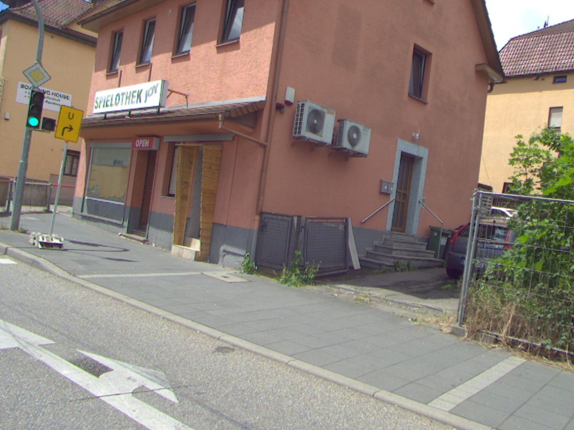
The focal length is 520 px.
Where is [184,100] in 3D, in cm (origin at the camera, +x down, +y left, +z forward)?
(-275, 252, 1334)

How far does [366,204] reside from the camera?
12.9 meters

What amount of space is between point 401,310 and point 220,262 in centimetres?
445

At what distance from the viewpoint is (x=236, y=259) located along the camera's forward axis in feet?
35.9

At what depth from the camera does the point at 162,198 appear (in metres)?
13.6

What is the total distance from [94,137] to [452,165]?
1111 centimetres

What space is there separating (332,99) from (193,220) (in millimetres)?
4235

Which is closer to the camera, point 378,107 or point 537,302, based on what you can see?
point 537,302

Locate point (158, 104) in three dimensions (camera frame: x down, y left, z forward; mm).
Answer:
(-2485, 2953, 12474)

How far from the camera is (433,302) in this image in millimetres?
9242

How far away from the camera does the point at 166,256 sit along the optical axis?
1189cm

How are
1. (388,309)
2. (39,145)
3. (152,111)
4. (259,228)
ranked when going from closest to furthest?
1. (388,309)
2. (259,228)
3. (152,111)
4. (39,145)

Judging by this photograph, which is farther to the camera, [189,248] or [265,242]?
[189,248]

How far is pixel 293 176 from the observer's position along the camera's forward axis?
1132 cm

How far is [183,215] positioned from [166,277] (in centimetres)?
353

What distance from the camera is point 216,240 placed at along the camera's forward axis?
1155 cm

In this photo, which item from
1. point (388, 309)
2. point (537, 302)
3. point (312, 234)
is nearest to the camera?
point (537, 302)

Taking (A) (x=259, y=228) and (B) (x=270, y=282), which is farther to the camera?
(A) (x=259, y=228)

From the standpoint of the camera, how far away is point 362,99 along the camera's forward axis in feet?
41.1

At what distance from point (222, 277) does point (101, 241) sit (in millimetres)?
4822

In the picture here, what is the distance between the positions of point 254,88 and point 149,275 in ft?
14.4

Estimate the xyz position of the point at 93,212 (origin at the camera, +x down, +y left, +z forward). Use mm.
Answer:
(-88, 6003, 17026)

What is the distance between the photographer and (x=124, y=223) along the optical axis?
1515cm
